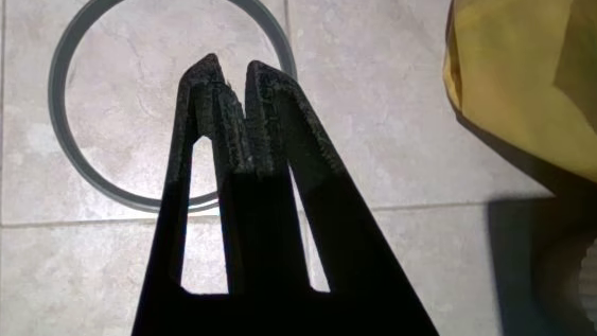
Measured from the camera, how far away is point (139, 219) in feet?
2.141

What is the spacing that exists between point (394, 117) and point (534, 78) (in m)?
0.139

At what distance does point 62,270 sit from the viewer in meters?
0.637

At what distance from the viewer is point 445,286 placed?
2.223ft

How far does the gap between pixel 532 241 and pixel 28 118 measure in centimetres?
50.8

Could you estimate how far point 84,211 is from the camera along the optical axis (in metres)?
0.647

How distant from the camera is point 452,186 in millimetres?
693

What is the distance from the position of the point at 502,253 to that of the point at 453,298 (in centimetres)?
6.5

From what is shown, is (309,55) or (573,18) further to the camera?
(309,55)

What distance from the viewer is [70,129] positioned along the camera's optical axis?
0.654m

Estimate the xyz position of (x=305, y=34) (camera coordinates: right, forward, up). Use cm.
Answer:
(0.7, 69.8, 13.8)

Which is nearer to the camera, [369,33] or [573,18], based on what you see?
[573,18]

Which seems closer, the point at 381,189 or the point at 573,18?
the point at 573,18

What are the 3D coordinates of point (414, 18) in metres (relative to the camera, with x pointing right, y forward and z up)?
(0.117, 0.715, 0.155)

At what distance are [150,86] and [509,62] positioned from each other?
13.23 inches

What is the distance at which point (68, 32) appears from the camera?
666mm

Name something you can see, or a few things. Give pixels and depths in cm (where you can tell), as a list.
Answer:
- grey hoop (59,86)
- big yellow bag (589,11): 54.3 cm

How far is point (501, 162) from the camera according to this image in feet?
2.309
